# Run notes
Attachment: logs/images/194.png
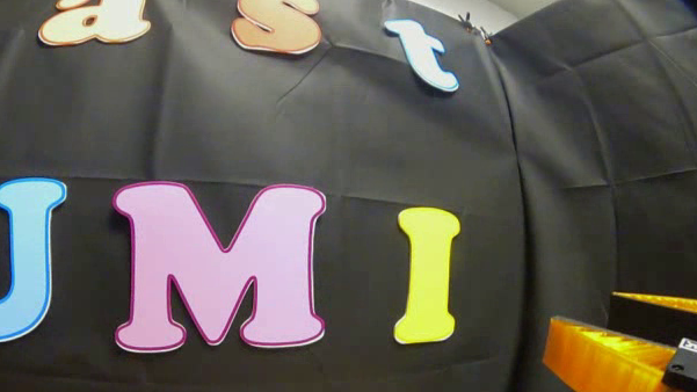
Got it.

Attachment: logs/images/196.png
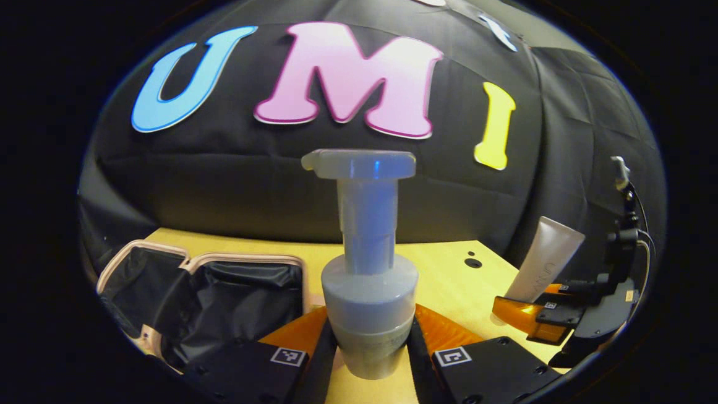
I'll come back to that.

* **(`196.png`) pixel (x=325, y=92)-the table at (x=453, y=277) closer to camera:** pixel (x=325, y=92)
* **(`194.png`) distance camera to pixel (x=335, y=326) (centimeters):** 64.3
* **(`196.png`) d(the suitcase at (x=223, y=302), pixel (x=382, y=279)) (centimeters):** 34.1
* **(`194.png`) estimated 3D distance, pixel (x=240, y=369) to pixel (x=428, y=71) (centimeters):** 88.0
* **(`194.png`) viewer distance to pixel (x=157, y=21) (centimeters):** 65.9
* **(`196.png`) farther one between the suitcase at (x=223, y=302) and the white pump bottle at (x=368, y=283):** suitcase
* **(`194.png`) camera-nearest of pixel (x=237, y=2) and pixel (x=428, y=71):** pixel (x=237, y=2)
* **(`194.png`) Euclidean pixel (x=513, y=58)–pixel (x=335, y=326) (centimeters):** 113.9
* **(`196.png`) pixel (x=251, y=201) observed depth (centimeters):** 39.2
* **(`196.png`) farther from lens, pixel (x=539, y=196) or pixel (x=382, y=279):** pixel (x=539, y=196)
